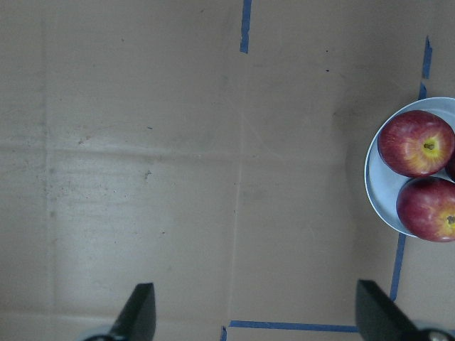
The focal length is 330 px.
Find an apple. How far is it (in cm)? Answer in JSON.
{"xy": [416, 141], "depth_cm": 36.8}
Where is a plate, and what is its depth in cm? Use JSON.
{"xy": [384, 184], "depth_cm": 44.1}
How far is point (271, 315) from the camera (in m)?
0.468
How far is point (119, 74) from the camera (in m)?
0.416
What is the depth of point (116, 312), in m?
0.461
